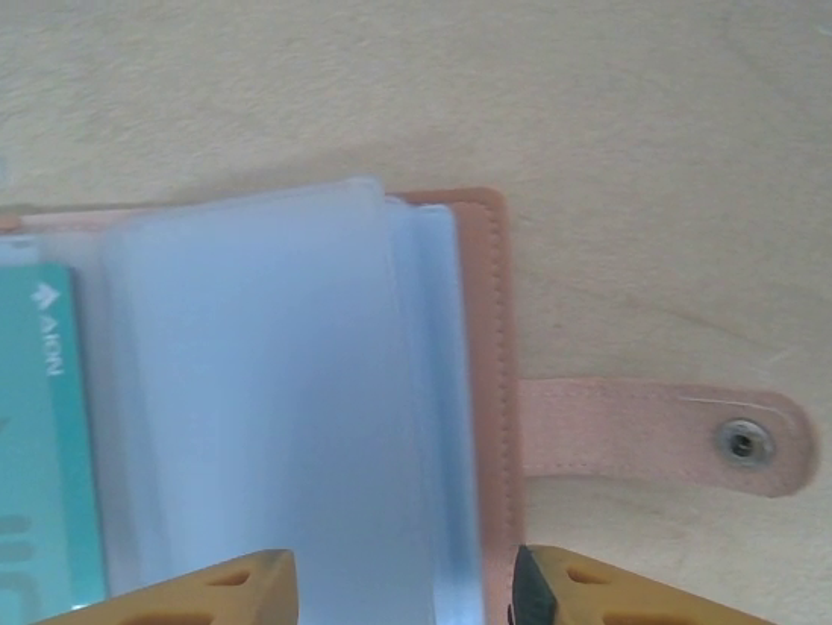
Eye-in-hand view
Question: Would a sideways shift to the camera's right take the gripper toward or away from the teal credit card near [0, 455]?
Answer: away from

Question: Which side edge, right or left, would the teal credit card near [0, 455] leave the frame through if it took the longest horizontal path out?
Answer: right

